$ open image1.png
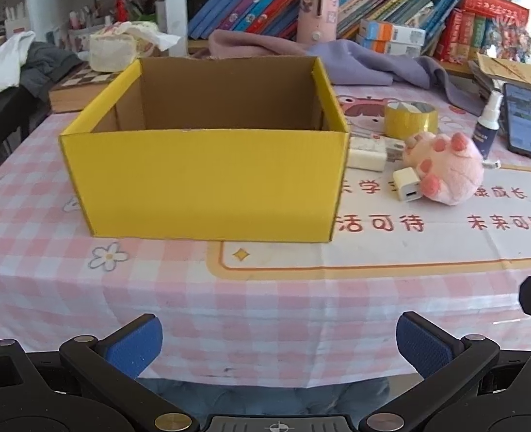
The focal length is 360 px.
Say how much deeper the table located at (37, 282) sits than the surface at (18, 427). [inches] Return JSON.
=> {"value_in": 9.7}
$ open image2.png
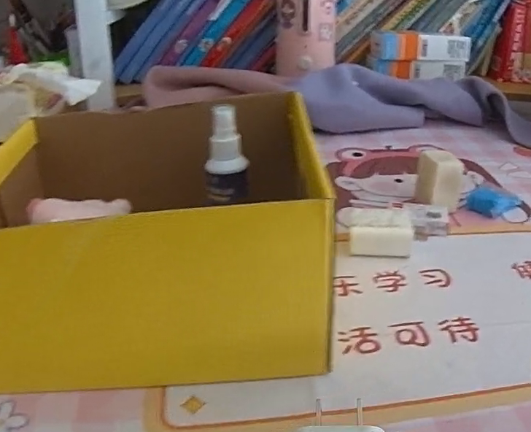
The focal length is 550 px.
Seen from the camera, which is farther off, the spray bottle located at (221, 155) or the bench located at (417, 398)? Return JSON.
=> {"value": "spray bottle"}
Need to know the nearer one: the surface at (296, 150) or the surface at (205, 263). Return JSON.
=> {"value": "surface at (205, 263)"}
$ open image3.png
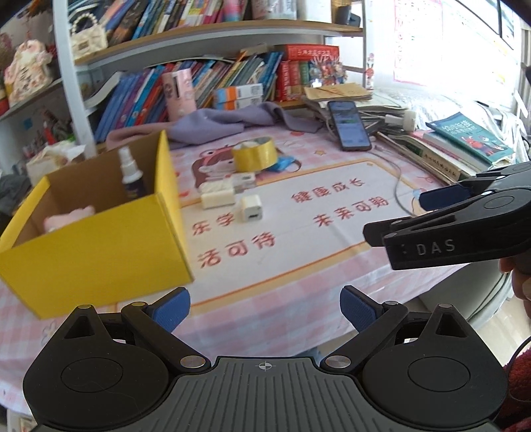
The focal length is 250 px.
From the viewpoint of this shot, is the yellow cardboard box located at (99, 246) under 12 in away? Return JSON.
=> {"value": true}
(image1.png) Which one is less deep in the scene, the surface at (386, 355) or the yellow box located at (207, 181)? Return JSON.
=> {"value": "yellow box located at (207, 181)"}
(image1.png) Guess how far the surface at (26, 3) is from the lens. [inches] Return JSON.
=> {"value_in": 25.7}
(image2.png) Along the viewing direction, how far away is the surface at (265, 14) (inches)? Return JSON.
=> {"value_in": 31.0}
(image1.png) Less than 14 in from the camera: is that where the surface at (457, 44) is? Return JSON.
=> {"value": false}
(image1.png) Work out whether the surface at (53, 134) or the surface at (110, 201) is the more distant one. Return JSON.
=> {"value": "surface at (53, 134)"}
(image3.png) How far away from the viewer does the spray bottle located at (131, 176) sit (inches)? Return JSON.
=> {"value_in": 12.2}
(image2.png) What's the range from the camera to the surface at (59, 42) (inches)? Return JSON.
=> {"value_in": 34.2}
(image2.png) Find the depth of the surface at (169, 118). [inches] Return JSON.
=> {"value_in": 17.7}
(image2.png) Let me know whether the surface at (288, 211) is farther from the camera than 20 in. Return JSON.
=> {"value": false}
